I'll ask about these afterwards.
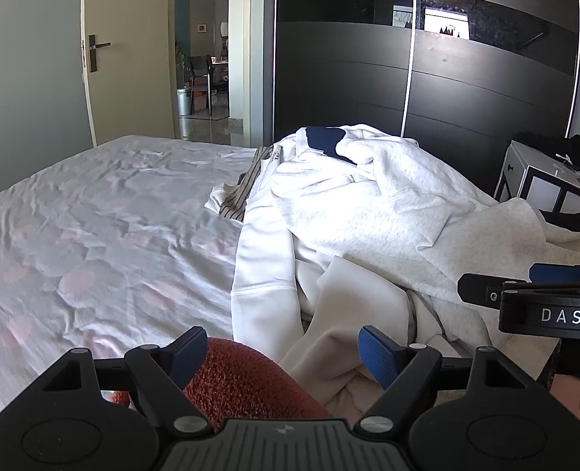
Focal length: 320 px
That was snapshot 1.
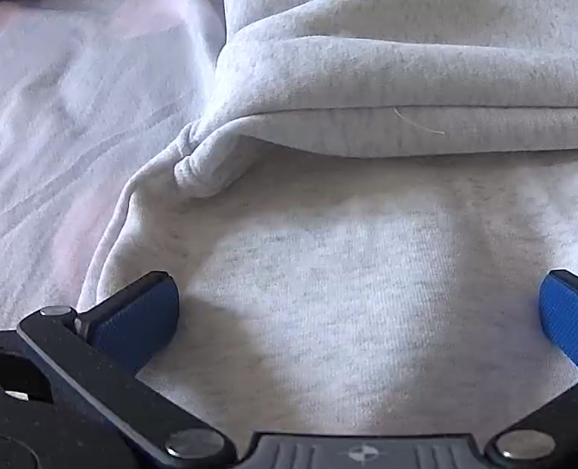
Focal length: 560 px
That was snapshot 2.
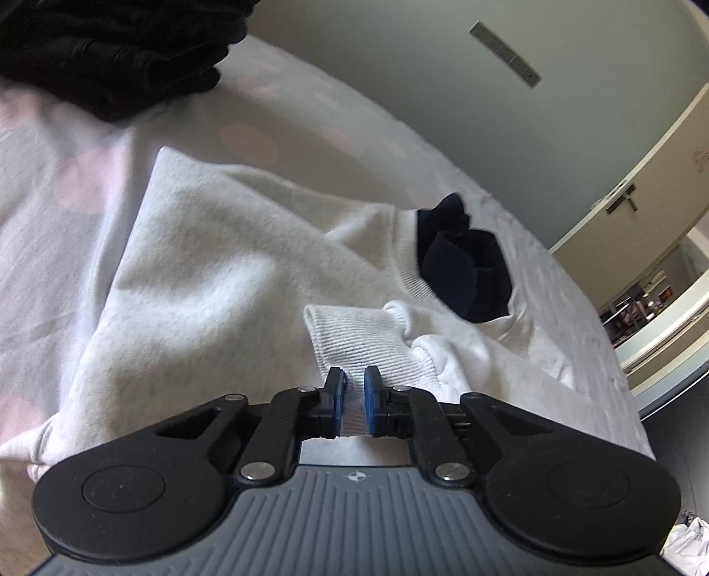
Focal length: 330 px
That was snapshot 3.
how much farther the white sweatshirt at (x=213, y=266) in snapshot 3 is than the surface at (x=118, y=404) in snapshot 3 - 0.069m
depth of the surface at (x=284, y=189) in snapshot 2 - 0.179m
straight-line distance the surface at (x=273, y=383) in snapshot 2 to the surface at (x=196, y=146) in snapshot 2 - 0.079m
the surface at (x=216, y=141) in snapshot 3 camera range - 0.261m
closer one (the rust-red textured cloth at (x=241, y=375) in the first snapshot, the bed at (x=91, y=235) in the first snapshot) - The rust-red textured cloth
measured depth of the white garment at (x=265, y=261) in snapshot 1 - 0.440m
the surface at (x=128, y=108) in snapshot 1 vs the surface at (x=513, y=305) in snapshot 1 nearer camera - The surface at (x=513, y=305) in snapshot 1
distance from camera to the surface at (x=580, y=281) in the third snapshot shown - 1.708m
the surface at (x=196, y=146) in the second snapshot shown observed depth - 0.173m
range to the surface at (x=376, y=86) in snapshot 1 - 1.529m
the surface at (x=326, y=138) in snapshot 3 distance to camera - 0.409m
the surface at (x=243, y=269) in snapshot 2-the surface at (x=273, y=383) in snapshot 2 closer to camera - The surface at (x=273, y=383) in snapshot 2
